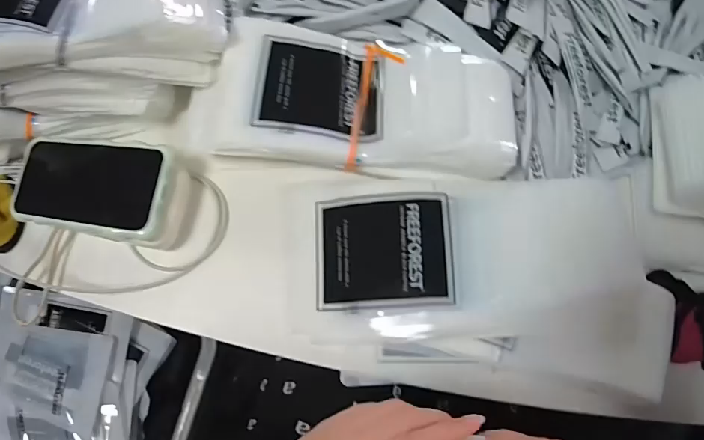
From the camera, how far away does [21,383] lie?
42.0cm

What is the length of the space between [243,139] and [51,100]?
17.7cm

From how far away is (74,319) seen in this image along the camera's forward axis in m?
0.471

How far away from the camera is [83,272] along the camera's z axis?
36.8 cm

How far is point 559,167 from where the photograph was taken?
1.265ft

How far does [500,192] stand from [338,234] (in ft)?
0.433

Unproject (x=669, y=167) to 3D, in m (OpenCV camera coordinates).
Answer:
(0.263, -0.048, 0.313)

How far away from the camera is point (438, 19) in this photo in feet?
1.303

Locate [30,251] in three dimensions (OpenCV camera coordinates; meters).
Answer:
(-0.307, 0.025, 0.362)

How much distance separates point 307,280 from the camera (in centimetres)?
35.1

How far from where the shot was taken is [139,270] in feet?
1.200

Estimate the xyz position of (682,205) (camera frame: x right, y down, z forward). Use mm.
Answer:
(267, -18, 301)

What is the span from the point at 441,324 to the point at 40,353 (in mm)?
457

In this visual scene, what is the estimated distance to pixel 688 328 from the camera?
331mm

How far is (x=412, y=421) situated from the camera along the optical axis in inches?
8.44
